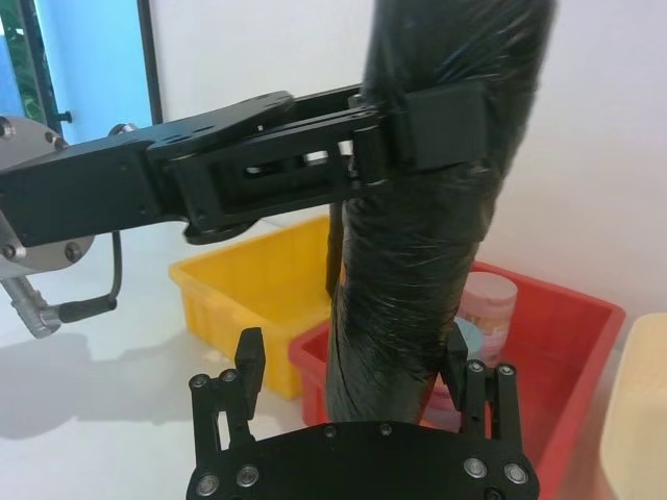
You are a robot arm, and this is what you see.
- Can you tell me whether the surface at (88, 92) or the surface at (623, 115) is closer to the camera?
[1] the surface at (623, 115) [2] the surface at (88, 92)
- [1] the surface at (623, 115)
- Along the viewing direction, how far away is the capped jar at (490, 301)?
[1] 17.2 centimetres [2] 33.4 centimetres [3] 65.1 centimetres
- [2] 33.4 centimetres
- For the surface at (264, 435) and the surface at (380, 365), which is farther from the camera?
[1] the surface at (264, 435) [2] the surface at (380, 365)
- [1] the surface at (264, 435)
